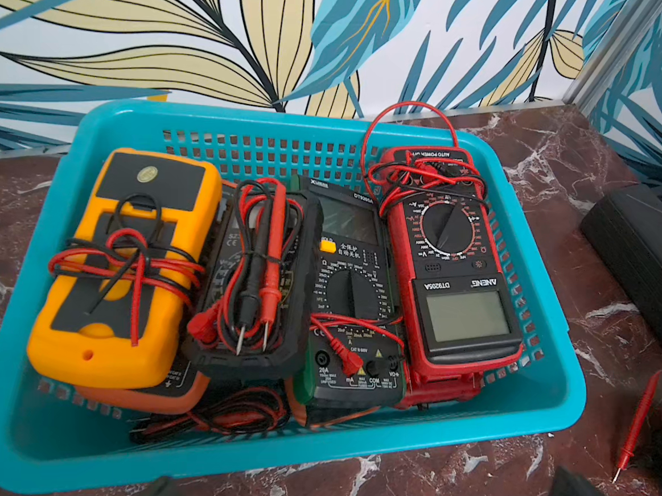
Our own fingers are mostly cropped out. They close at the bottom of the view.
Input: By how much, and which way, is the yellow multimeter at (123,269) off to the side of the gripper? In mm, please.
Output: Looks like 129 millimetres left.
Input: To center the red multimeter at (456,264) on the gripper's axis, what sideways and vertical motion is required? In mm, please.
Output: The sideways and vertical offset from the gripper's axis to the red multimeter at (456,264) is 72 millimetres right and 46 millimetres down.
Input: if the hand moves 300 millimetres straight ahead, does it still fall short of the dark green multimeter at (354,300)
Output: No
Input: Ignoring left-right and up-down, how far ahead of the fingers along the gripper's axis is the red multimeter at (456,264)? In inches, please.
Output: Estimated 8.5 inches.
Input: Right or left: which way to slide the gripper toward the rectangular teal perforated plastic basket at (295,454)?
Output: Pretty sure it's left.
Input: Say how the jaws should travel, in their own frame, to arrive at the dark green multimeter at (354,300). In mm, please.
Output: The TCP reaches the dark green multimeter at (354,300) after a tool-frame translation of 9 millimetres left, 53 millimetres down and 175 millimetres forward.
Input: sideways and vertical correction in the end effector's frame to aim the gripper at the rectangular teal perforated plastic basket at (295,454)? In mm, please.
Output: Move the gripper 38 millimetres left and 87 millimetres down.
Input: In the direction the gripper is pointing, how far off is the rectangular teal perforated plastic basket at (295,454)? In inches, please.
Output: About 3.2 inches along the axis.
